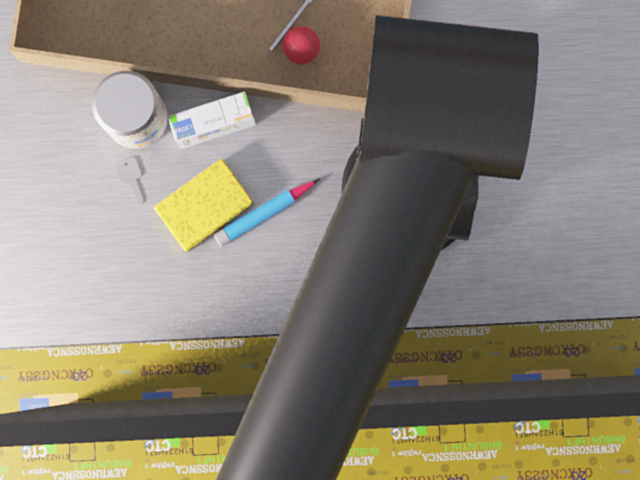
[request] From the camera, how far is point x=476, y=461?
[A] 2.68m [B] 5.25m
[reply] A
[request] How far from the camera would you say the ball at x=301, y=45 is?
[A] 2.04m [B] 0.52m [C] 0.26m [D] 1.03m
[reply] A
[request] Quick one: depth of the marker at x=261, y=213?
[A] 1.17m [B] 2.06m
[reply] B
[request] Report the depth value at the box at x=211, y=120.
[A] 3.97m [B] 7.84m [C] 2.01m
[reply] C
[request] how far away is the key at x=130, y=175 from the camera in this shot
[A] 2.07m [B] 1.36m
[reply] A
